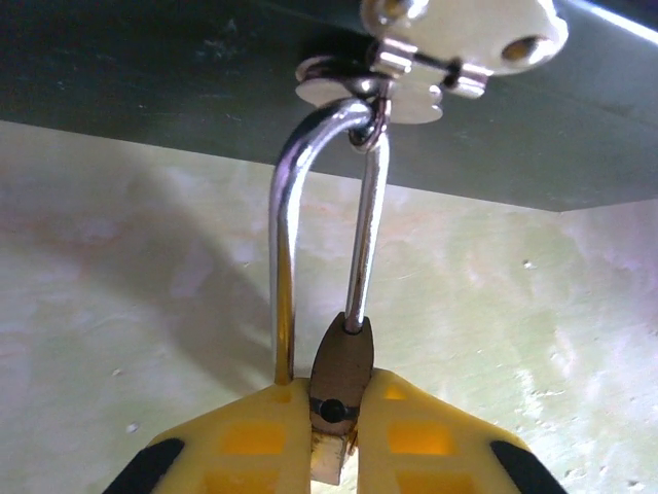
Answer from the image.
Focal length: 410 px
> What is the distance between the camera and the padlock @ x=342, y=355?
0.087 m
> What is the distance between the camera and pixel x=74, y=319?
0.094 m
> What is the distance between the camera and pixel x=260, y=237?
0.111 m
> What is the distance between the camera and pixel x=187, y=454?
0.061 m
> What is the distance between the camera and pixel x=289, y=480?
0.056 m
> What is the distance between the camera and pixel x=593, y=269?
0.161 m
